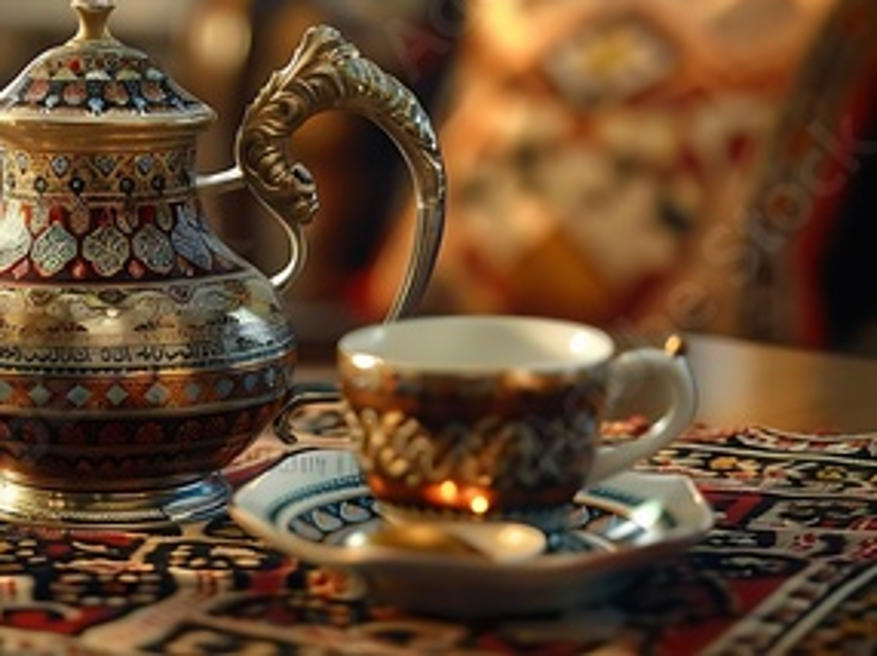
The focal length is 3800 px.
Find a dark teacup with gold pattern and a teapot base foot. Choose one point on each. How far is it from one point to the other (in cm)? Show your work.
Dark teacup with gold pattern: pixel (501, 412), depth ~ 98.8 cm
Teapot base foot: pixel (102, 504), depth ~ 110.6 cm
Difference in the image plane ~ 10.8 cm
Depth difference = 110.6 - 98.8 = 11.8 cm
Straight-line distance = sqrt(difference in the image plane**2 + depth difference**2) = sqrt(10.8**2 + 11.8**2) = 16.0 cm
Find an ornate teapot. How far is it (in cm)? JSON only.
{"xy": [124, 277], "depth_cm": 109.3}
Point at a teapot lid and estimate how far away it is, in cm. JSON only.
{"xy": [93, 75], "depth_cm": 111.0}
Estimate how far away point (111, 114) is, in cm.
109.8
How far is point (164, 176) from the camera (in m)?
1.108
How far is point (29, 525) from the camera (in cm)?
110.4
